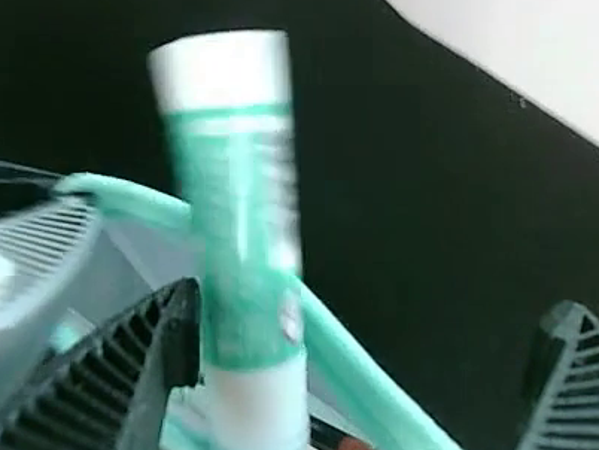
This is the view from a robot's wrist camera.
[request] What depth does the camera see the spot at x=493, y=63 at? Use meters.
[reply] 0.442
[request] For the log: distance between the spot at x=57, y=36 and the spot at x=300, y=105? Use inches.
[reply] 6.9
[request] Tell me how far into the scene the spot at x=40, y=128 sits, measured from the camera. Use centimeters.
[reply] 41.8
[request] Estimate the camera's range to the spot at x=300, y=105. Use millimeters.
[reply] 455
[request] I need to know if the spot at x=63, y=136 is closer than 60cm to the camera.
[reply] Yep
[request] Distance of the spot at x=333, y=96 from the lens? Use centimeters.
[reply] 46.1
